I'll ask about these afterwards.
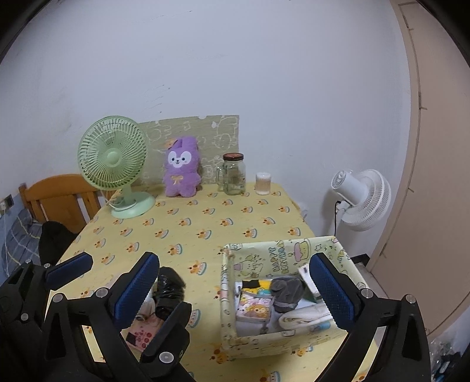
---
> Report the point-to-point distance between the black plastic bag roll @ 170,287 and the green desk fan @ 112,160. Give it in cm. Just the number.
34.6
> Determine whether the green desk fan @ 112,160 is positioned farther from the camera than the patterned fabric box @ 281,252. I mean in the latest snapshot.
Yes.
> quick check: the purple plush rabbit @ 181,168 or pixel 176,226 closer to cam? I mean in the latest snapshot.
pixel 176,226
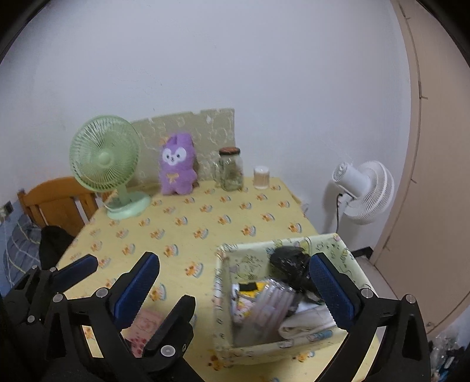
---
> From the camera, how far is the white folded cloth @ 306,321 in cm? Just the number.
16.0
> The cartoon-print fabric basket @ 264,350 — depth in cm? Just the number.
11.4
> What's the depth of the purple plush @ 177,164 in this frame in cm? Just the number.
58.8
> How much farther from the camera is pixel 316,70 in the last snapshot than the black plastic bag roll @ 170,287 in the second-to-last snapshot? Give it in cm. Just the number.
30.9
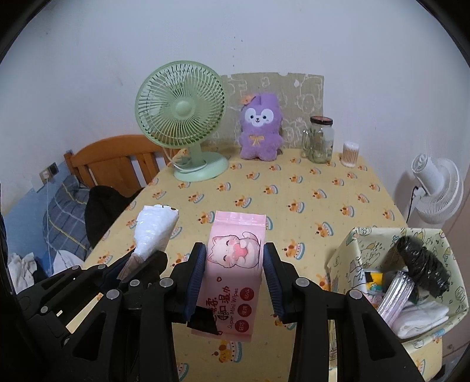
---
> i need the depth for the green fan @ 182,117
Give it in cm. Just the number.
36.1
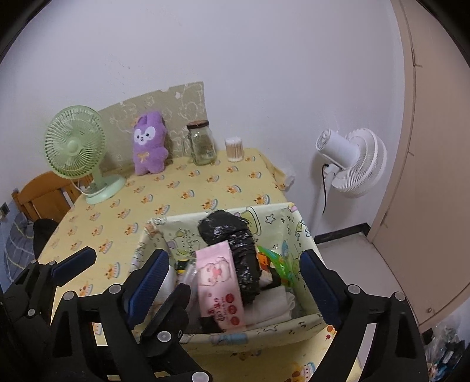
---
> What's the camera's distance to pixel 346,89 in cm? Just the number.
58.8
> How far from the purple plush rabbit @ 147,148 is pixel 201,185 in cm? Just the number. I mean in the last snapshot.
24.6
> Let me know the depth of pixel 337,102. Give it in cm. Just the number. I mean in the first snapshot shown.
64.1
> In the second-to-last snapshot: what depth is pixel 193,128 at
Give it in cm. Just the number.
39.1
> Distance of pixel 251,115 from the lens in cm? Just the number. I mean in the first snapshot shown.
65.0
